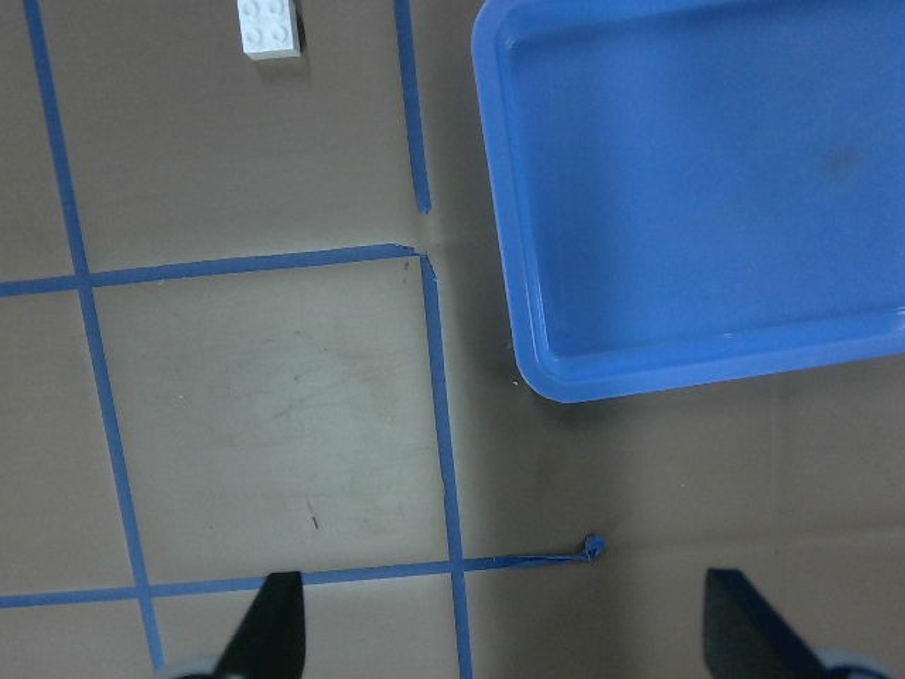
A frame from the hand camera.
- lateral and vertical TCP move to the tray at (696, 159): 147 millimetres to the right, 148 millimetres up
- the tray at (696, 159) along-axis offset from fingertips: 301 millimetres
